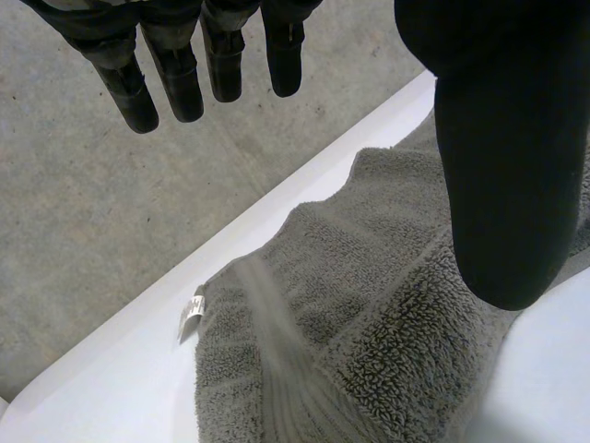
The vector from point (22, 251) to the small white tag at (192, 313) has a length of 15.7 in.
Measured point to point, point (43, 222) and point (134, 240) are 5.6 in apart.
The straight-line distance between point (22, 153) and point (26, 229) is 4.9 in.
From the look of it, point (22, 251) is 23.3 in from the camera.
The small white tag at (192, 313) has a depth from the camera of 15.4 in.
Looking through the camera, point (134, 240) is about 26.0 in away.
